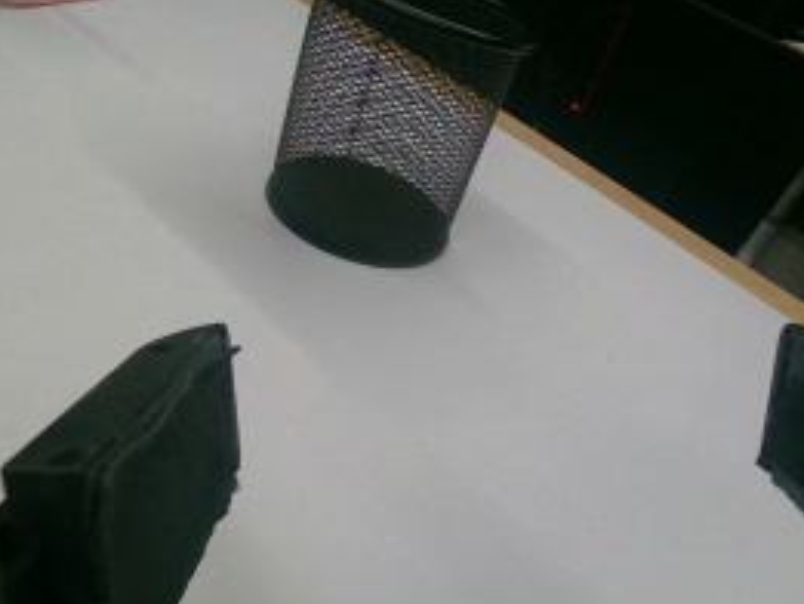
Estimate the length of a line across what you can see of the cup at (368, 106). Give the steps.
Real size ≈ 7.6 cm
Edge pixels: (294, 79), (482, 148)
Size in the image = √((482 − 294)² + (148 − 79)²) = 200 px
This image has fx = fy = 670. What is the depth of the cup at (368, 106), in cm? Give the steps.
Distance = focal length × real size / size in the image = 670 × 7.6 / 200 = 25.5 cm
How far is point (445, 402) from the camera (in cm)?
22.0
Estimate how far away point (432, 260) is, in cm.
29.1
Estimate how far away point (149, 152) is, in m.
0.282
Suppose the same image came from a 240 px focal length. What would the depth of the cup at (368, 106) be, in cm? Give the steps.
Distance = focal length × real size / size in the image = 240 × 7.6 / 200 = 9.1 cm
